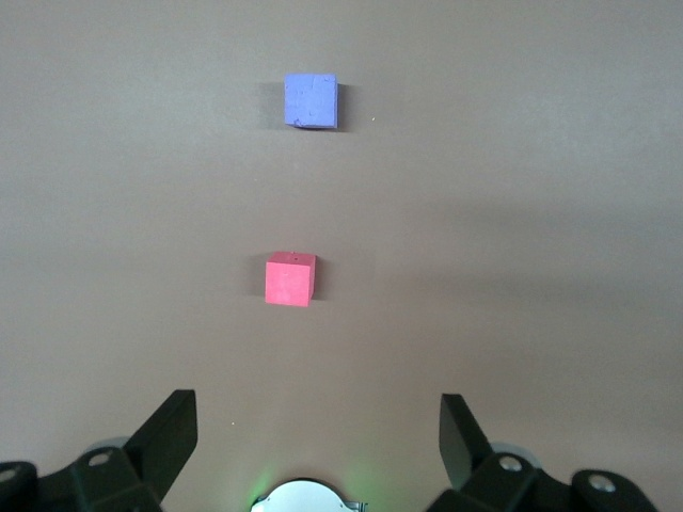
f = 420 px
Q: Can you tell me the distance from the gripper's fingers to the red-pink cube? I need it in centimetres. No need to be exact. Format: JSON
A: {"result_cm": 40}
Q: Where do I need to move, side to side and up and down, to be pointing at the block seen at (310, 93)? I need it in centimetres. No need to be exact. Format: JSON Positive means right and down.
A: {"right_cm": -3, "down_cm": -23}
Q: What's the remaining forward stroke to the block seen at (310, 93)? I need it in centimetres. No need to be exact. Format: JSON
A: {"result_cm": 36}
